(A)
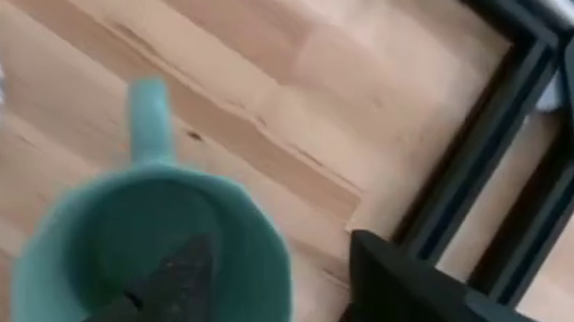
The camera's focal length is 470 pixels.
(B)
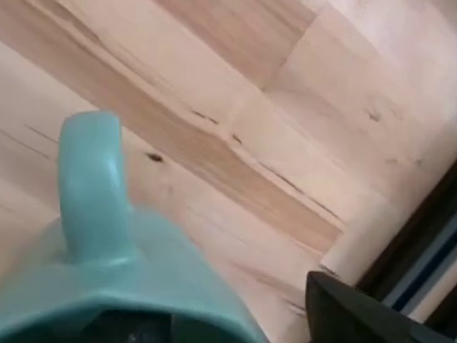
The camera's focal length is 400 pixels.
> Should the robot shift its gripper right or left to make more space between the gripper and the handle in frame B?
right
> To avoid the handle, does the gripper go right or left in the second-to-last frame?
right
